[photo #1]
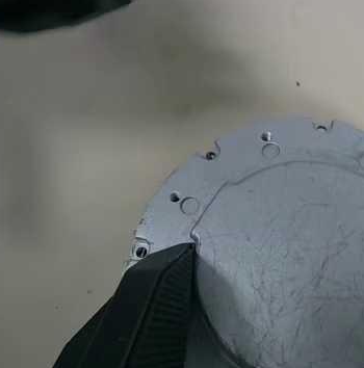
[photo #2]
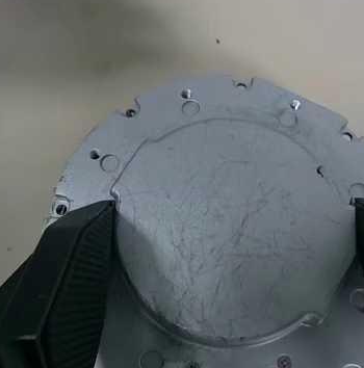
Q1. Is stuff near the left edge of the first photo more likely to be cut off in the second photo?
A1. yes

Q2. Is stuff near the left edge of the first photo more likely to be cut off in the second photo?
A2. yes

